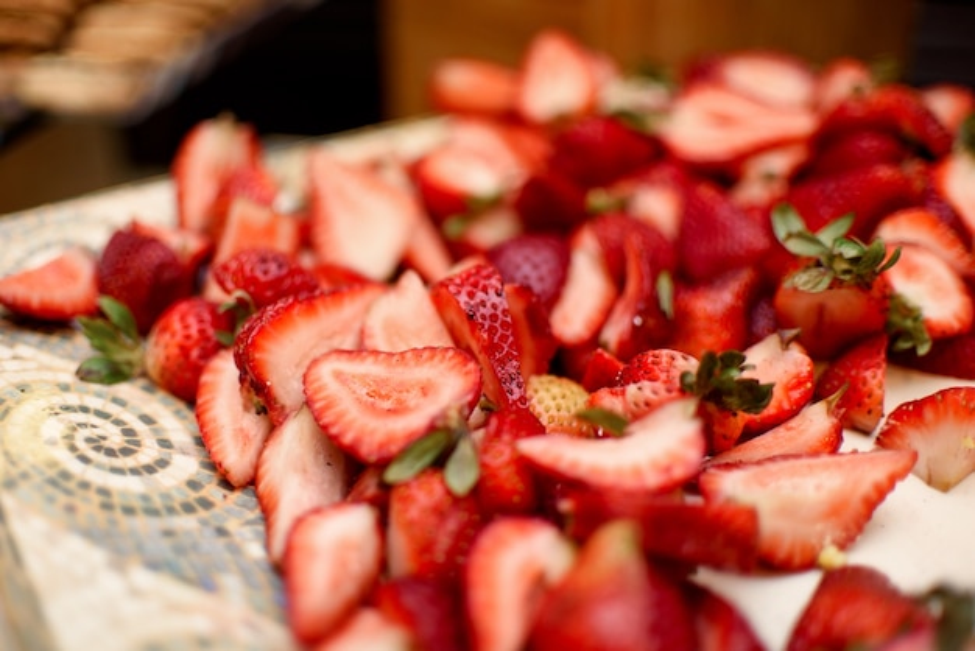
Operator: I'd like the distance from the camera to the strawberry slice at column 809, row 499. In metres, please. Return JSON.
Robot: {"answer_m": 0.283}
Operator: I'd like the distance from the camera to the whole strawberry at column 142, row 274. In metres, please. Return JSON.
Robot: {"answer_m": 0.351}
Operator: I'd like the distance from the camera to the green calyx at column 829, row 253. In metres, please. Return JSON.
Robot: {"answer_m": 0.322}
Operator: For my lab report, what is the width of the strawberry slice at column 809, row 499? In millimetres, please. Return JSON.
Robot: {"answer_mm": 22}
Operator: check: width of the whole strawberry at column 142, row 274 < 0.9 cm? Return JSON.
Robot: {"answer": false}
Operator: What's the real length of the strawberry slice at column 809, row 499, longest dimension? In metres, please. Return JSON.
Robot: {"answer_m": 0.041}
